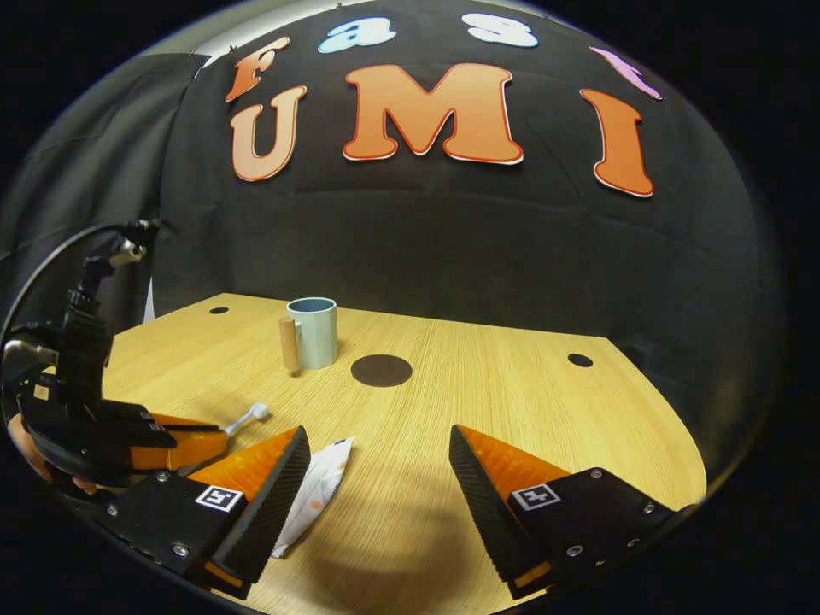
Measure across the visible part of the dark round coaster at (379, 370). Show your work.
Real span ~ 9.2 cm
Opposite edges: (351, 370), (412, 370)
Span in pixels = 412 - 351 = 61 px
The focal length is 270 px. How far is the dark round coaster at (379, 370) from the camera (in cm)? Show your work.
Distance from the camera = focal length * real span / span in pixels = 270 * 9.2 / 61 = 40.7 cm
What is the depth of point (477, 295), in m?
0.538
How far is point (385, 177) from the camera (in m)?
0.477
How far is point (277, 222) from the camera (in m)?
0.622
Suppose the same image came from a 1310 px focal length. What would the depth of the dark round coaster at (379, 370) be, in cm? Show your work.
Distance from the camera = focal length * real span / span in pixels = 1310 * 9.2 / 61 = 197.6 cm
